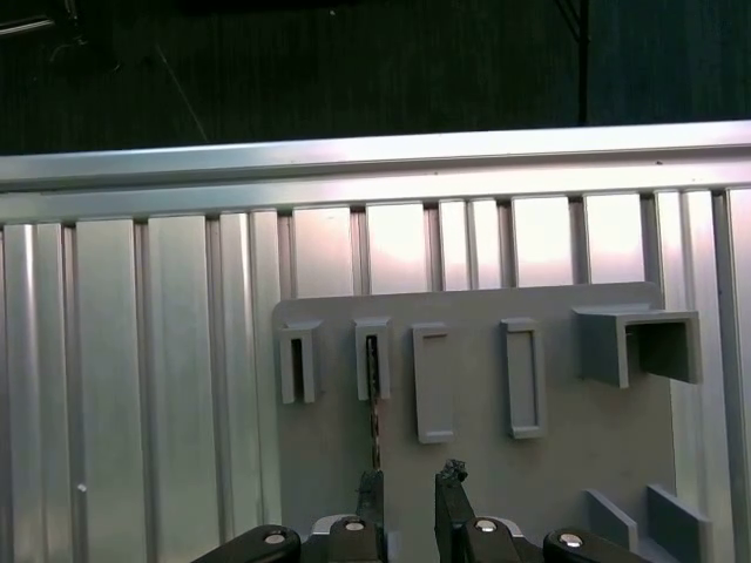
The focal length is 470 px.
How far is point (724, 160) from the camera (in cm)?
25.4
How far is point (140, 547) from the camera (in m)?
0.249
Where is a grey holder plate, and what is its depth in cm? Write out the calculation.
Pixel: (486, 386)
Endpoints: (280, 440), (670, 422)
Span in pixels = √((670 - 280)² + (440 - 422)²) = 390 px
Actual span ≈ 20.8 cm
Depth = focal length × actual span / span in pixels = 470 × 20.8 / 390 = 25.1 cm
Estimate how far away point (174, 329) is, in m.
0.250
